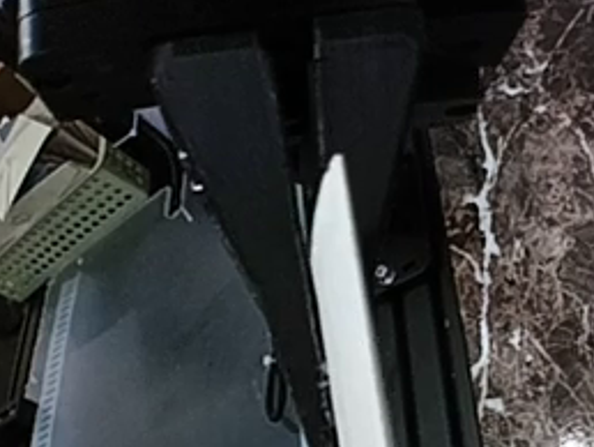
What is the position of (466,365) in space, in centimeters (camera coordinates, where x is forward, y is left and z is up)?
(45.4, -10.0, -8.3)

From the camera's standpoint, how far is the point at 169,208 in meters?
0.82

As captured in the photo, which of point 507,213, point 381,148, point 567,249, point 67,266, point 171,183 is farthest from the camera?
point 67,266

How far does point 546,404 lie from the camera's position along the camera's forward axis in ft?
1.32

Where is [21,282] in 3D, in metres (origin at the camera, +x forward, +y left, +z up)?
(0.941, 0.342, -0.067)

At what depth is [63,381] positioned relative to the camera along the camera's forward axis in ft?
2.59

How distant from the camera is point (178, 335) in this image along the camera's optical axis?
68.1 centimetres

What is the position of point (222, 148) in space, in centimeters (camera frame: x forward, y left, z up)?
(13.3, 1.3, 1.3)

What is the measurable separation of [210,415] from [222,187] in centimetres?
48.7

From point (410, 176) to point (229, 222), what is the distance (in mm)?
463

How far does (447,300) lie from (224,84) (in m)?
0.38

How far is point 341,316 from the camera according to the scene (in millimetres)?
125

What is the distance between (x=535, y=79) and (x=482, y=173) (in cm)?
8.6

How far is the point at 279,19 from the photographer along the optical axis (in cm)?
13.4

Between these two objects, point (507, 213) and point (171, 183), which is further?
point (171, 183)

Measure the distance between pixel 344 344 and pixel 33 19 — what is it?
0.256ft

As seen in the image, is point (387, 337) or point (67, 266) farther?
point (67, 266)

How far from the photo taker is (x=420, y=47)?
13.4 cm

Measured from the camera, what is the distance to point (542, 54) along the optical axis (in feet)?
1.84

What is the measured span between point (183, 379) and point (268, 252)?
530mm

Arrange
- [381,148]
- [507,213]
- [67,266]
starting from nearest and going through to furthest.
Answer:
[381,148], [507,213], [67,266]

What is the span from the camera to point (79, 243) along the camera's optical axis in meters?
0.90
